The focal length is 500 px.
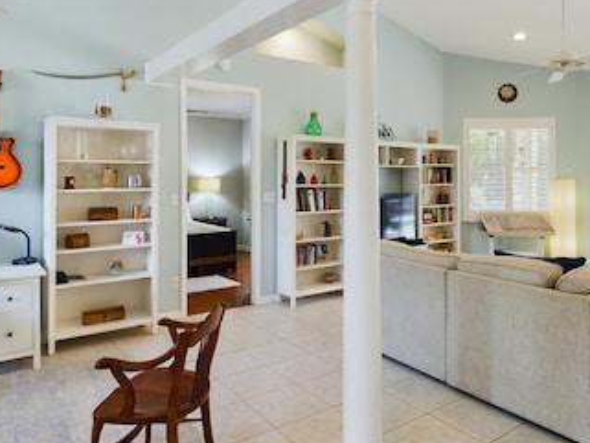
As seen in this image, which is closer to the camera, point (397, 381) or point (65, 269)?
point (397, 381)

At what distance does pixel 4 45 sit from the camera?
3.94m

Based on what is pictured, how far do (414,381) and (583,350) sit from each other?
126 cm

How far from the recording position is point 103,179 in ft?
14.7

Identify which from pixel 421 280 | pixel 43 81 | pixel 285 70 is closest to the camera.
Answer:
pixel 421 280

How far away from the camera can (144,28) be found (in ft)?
14.7

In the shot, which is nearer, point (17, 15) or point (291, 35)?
point (17, 15)

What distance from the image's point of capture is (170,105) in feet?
15.7

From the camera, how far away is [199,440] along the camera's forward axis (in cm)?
292

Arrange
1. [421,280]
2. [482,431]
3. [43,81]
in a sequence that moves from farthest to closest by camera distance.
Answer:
[43,81]
[421,280]
[482,431]

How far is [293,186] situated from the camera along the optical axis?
17.5 ft

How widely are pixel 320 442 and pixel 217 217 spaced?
628 centimetres

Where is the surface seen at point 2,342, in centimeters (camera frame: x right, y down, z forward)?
(-202, 80, 382)

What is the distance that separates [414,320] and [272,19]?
88.4 inches

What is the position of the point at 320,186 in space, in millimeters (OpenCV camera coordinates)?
(304, -432, 5647)

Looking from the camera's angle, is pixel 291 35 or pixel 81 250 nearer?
pixel 81 250

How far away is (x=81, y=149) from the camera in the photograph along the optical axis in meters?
4.38

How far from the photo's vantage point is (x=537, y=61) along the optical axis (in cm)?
640

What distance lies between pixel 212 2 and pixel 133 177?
6.18ft

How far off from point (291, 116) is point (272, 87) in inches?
16.0

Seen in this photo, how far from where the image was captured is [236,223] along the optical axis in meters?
8.92

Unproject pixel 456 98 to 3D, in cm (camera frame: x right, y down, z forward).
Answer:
(237, -182, 695)

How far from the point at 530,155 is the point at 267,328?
4484 mm
